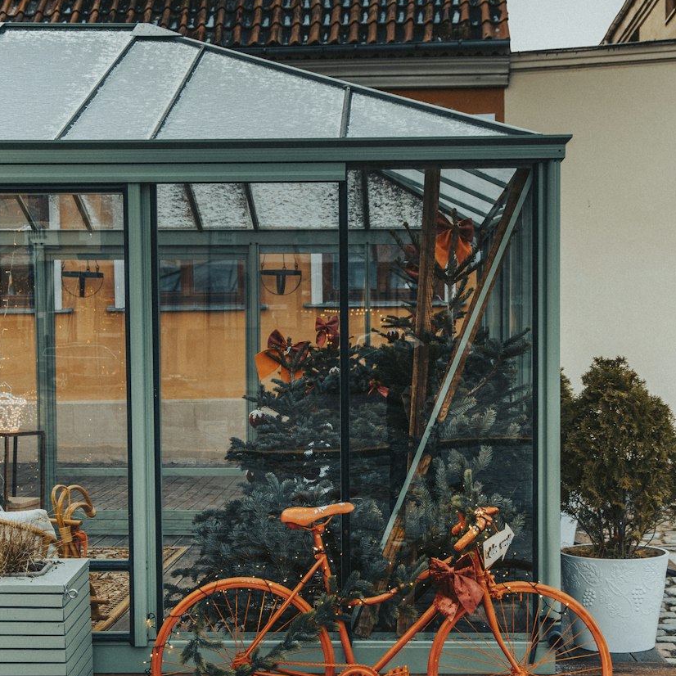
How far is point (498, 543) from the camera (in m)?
4.641
